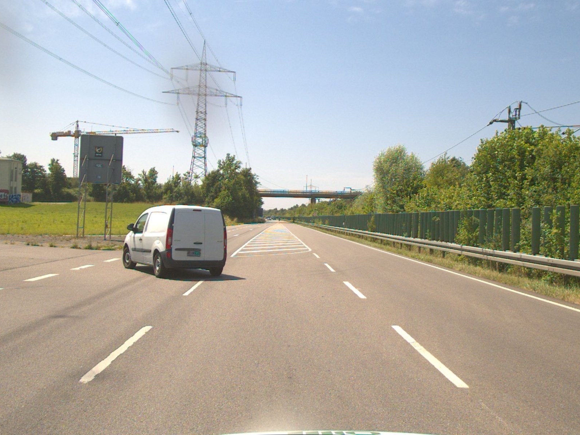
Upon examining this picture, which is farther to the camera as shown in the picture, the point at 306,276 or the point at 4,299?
the point at 306,276

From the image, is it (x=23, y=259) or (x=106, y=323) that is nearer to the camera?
(x=106, y=323)

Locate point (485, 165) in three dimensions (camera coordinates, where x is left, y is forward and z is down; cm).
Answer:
(-851, 2530, -217)

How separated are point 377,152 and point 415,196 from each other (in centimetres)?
858

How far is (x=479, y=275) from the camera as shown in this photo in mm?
16931

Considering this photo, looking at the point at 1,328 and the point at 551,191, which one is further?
the point at 551,191

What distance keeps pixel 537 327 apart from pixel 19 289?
969 centimetres

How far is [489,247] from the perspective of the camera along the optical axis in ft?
60.2

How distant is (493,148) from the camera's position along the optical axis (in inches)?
971

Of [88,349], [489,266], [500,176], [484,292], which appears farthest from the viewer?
[500,176]

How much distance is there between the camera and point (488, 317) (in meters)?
9.34

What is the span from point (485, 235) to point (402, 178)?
2692 cm

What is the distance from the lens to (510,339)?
7.66 meters

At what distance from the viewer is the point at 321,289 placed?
12841 millimetres

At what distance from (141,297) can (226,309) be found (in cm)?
201

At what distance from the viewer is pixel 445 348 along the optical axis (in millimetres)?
7057

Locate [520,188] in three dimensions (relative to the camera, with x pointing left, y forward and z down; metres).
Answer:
(-9.00, 22.62, -1.08)

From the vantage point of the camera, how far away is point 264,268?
18365 mm

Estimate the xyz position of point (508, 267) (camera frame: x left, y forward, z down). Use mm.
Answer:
(-6568, 17445, 1429)

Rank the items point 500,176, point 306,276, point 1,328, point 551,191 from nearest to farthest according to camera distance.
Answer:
point 1,328 < point 306,276 < point 551,191 < point 500,176

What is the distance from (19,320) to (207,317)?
2.73 metres

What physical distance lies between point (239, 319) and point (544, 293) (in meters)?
7.55

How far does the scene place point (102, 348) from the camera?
6.73 metres
